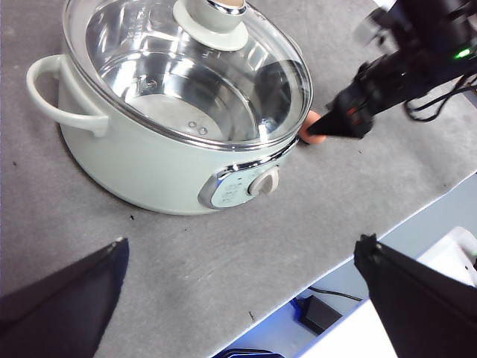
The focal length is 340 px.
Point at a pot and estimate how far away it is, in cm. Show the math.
Pixel: (150, 156)
Edge pixels: (37, 107), (311, 107)
Size in pixels = 311 - 37 = 274 px
Actual size ≈ 24.2 cm
Depth = focal length * actual size / size in pixels = 340 * 24.2 / 274 = 30.0 cm
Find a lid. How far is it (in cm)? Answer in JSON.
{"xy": [187, 71], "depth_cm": 43.0}
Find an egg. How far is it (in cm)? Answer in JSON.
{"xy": [314, 139], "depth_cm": 51.5}
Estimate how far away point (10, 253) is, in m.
0.292
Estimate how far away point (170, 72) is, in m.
0.424
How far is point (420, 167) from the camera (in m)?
0.623
